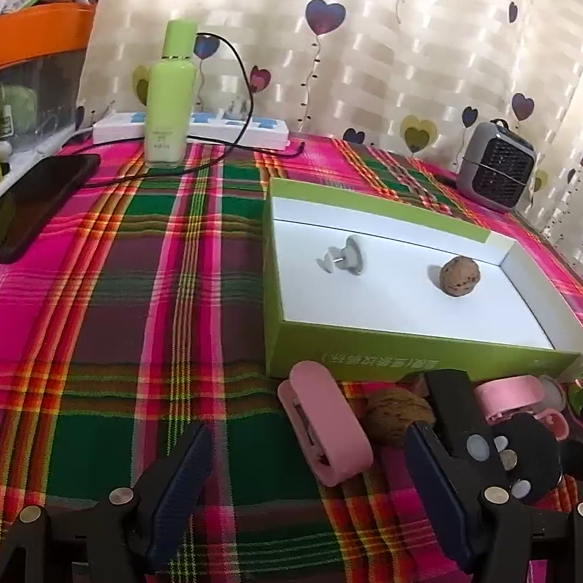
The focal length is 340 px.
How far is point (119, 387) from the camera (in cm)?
13.1
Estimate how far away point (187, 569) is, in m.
0.09
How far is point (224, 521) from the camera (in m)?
0.11
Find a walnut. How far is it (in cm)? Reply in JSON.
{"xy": [460, 275], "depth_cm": 22.4}
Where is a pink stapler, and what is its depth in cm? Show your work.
Location: (329, 428)
Edges: (294, 365), (351, 477)
Span in pixels = sqrt((351 - 294)**2 + (477 - 365)**2) = 126 px
Physical span ~ 4.8 cm
Distance from the camera = focal length * physical span / span in pixels = 340 * 4.8 / 126 = 13.0 cm
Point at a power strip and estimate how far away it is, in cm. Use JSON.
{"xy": [196, 127], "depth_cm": 33.7}
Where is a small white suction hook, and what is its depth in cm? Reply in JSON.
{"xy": [343, 256], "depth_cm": 22.6}
